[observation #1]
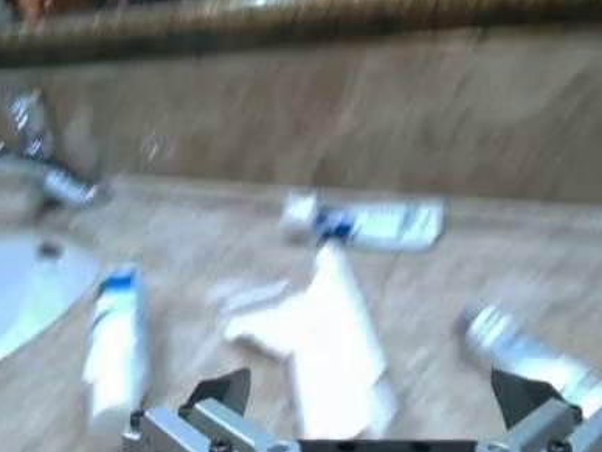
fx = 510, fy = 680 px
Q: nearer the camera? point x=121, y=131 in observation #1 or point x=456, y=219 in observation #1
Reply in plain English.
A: Point x=456, y=219 in observation #1 is in front.
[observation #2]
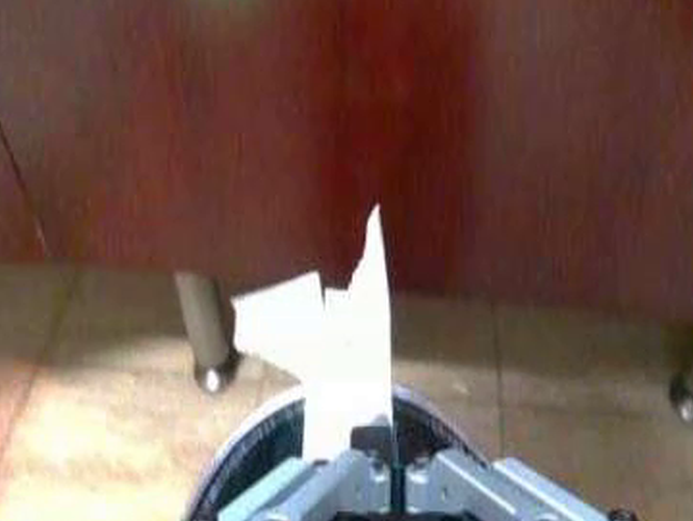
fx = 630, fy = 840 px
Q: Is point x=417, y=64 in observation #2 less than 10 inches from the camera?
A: no
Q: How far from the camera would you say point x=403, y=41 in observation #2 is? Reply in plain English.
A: Approximately 19.3 inches.
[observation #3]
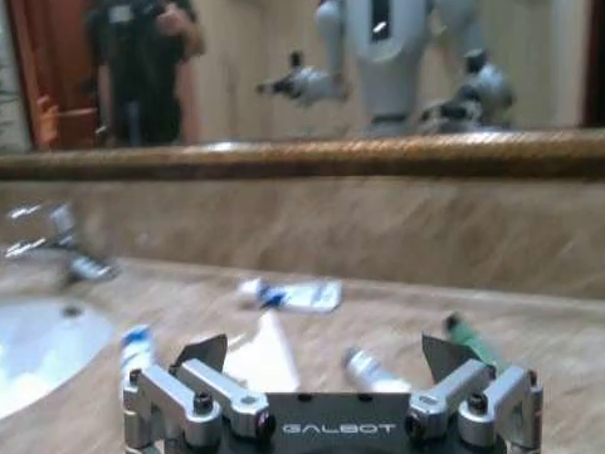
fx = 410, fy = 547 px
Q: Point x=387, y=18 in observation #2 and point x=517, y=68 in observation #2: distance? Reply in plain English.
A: approx 4.2 inches
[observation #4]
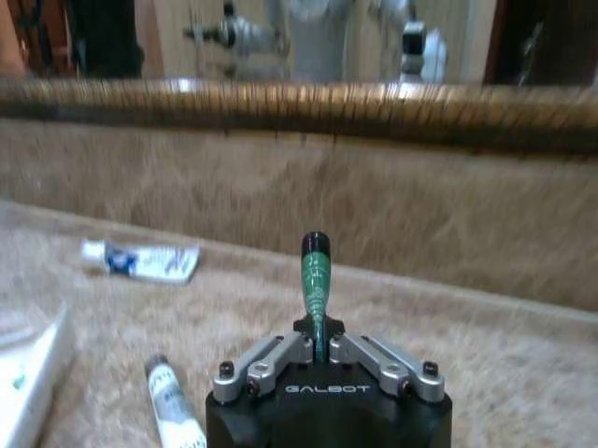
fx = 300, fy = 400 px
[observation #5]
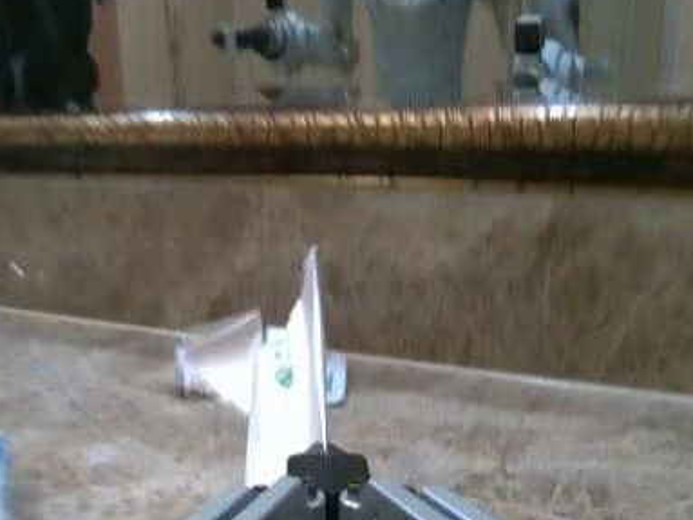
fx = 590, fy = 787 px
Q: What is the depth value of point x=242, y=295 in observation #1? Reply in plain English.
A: 17.4 inches.
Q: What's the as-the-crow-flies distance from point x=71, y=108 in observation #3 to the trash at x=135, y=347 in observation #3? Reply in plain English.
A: They're about 90.0 inches apart.
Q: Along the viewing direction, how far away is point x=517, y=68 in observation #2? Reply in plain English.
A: Close to 19.4 inches.
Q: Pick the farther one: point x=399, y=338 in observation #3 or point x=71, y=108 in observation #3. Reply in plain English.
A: Point x=71, y=108 in observation #3 lies farther out.
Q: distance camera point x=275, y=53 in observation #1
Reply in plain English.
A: That's 23.0 inches.
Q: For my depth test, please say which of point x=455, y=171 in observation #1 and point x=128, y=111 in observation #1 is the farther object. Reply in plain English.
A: The farther one is point x=128, y=111 in observation #1.
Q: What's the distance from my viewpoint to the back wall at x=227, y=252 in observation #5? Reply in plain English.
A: Looks like 23.3 inches.
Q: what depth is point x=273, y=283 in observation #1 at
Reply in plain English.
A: 17.9 inches or so.
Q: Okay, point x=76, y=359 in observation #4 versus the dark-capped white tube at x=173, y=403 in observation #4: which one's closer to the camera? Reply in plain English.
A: The dark-capped white tube at x=173, y=403 in observation #4 is nearer.
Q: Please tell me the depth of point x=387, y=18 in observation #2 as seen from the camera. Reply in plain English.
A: 18.9 inches.
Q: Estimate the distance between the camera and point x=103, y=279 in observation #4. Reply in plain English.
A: Maybe 16.1 inches.
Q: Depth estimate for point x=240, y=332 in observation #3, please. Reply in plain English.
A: It's roughly 22.8 inches from the lens.
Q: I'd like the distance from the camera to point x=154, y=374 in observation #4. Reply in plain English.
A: The depth is 10.4 inches.
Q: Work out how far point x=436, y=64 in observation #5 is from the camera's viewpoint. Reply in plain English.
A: Somewhere near 52.5 inches.
